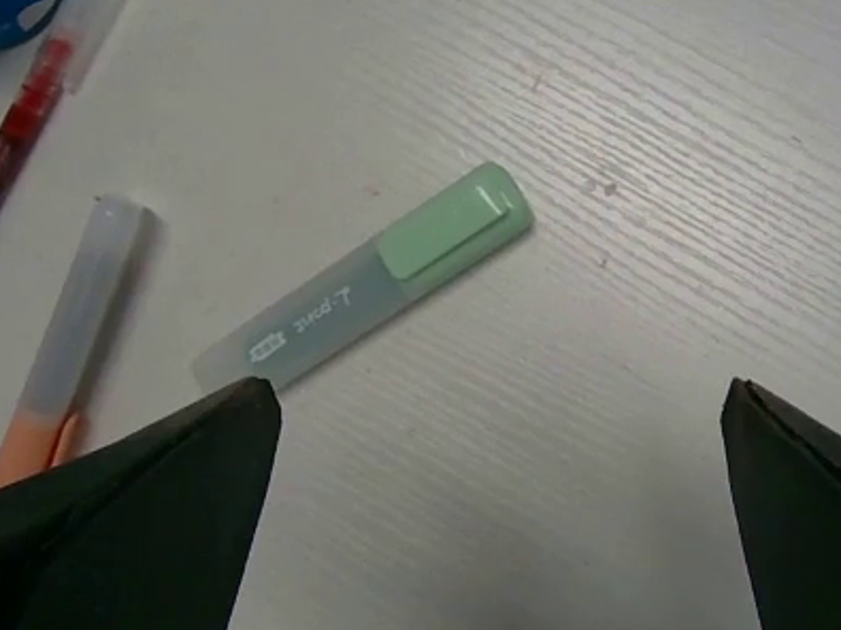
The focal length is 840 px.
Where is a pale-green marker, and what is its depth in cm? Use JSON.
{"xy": [465, 222], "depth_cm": 25.0}
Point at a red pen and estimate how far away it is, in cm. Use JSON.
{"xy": [88, 18], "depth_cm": 28.4}
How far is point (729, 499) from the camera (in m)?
0.248
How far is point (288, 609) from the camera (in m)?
0.267
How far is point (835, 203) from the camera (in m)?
0.247
